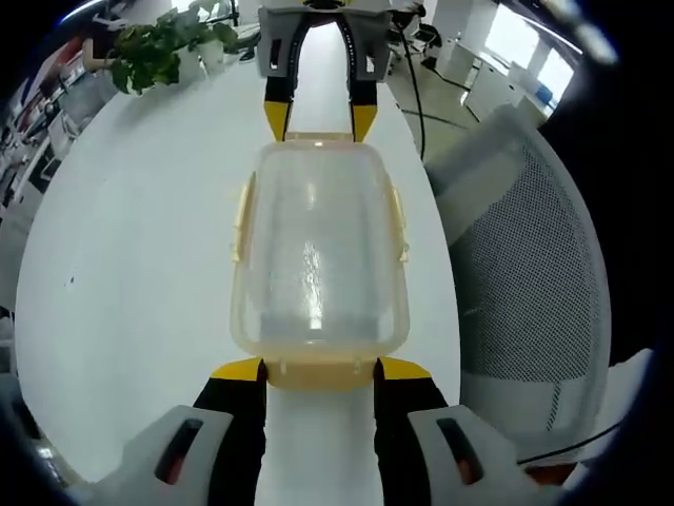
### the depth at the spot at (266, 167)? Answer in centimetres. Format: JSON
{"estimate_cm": 18.5}

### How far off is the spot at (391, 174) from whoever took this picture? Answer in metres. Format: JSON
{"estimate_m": 0.293}

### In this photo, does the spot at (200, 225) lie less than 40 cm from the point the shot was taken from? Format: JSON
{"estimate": true}

